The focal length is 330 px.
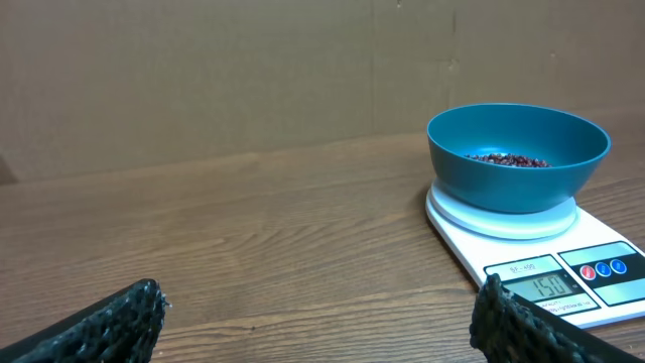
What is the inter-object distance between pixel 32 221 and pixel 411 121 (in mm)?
636

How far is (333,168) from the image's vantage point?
526 mm

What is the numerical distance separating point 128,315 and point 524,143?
44.6 cm

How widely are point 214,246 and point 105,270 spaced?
0.12 metres

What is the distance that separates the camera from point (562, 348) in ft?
0.21

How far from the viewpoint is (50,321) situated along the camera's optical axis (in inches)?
12.21

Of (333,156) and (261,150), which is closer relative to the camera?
(333,156)

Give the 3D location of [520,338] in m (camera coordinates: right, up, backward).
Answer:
(0.046, -0.036, -0.076)

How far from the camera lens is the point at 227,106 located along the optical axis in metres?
0.57

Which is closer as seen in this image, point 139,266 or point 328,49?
point 139,266

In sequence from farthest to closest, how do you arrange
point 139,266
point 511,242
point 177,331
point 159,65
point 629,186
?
1. point 159,65
2. point 629,186
3. point 139,266
4. point 511,242
5. point 177,331

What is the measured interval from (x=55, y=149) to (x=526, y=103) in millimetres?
879

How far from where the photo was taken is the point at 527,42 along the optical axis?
0.59 metres

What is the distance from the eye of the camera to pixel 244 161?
0.58 metres

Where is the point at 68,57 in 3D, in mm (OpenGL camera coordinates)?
(-402, 195, -508)

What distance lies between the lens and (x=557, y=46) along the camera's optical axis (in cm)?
59.5

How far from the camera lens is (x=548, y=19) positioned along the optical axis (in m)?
0.57

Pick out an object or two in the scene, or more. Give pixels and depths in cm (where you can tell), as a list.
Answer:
- scale (524, 242): 30.9 cm
- bowl (517, 160)
